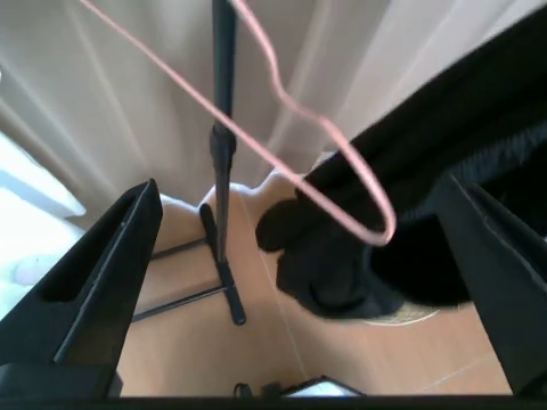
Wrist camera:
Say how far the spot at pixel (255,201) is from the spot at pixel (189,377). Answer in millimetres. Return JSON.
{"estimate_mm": 604}
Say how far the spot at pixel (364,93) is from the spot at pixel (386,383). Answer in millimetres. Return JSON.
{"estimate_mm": 868}
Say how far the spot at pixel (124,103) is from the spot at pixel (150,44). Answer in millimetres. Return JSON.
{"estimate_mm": 181}
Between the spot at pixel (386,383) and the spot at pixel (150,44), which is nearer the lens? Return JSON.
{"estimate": "spot at pixel (150,44)"}
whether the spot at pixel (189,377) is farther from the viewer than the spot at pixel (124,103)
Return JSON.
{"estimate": true}
